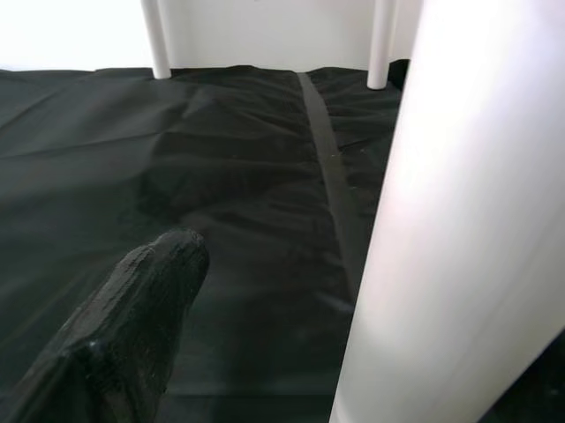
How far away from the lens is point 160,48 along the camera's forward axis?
41.7 cm

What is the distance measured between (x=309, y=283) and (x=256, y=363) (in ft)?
0.147

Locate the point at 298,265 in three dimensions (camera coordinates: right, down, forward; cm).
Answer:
(0.8, 2.8, 17.3)

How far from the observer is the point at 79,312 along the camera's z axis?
63 mm

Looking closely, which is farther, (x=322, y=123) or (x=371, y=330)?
(x=322, y=123)

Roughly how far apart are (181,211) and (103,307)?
152mm

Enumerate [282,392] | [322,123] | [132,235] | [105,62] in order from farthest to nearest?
[105,62]
[322,123]
[132,235]
[282,392]

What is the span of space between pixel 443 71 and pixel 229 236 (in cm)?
15.6

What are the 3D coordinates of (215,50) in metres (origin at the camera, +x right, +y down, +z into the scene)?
(-0.082, -0.193, 0.436)

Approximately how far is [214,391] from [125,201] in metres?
0.136

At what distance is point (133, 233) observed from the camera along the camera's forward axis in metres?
0.191

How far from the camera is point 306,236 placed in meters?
0.192

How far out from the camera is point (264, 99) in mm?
376

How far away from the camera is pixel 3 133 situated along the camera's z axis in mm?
301

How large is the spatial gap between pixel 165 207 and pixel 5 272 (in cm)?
8.2

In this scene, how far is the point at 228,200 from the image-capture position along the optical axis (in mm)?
220

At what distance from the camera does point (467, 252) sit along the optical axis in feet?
0.166

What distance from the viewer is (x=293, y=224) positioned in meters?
0.201

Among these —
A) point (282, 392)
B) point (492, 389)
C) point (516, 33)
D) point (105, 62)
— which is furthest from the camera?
point (105, 62)

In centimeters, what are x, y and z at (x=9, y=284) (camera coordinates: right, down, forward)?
(-12.5, 3.5, 16.2)

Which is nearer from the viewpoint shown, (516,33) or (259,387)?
(516,33)
